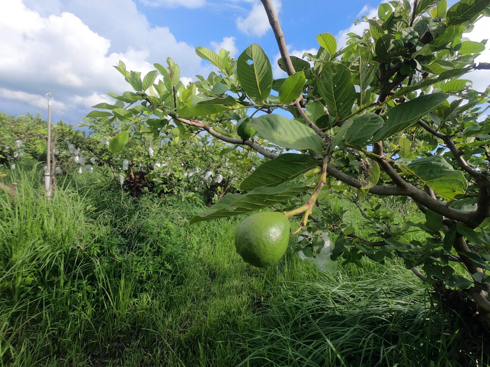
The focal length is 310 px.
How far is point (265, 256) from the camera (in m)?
0.33
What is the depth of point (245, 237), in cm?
32.5
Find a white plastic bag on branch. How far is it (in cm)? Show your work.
Location: (323, 255)
Edges: (305, 231), (333, 272)
Span in the image = √((333 - 305)² + (272 - 231)²) = 50 px
Real span ≈ 14.1 cm
Distance from the camera = focal length · real span / span in the image = 310 · 14.1 / 50 = 87.4 cm
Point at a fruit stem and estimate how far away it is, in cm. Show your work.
Location: (312, 198)
Edges: (300, 227), (328, 156)
Span in the image = √((328 - 300)² + (227 - 156)²) = 76 px
Real span ≈ 7.9 cm
Distance from the camera = focal length · real span / span in the image = 310 · 7.9 / 76 = 32.2 cm
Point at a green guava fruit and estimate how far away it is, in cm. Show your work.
Location: (262, 238)
Edges: (243, 259), (283, 214)
Span in the image = √((283 - 243)² + (259 - 214)²) = 60 px
Real span ≈ 6.4 cm
Distance from the camera = focal length · real span / span in the image = 310 · 6.4 / 60 = 33.1 cm
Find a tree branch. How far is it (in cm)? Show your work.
Location: (227, 138)
Edges: (169, 115), (277, 156)
Span in the image = √((277 - 169)² + (156 - 115)²) = 116 px
Real span ≈ 25.2 cm
Distance from the camera = focal length · real span / span in the image = 310 · 25.2 / 116 = 67.3 cm
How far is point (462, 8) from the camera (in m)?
0.50
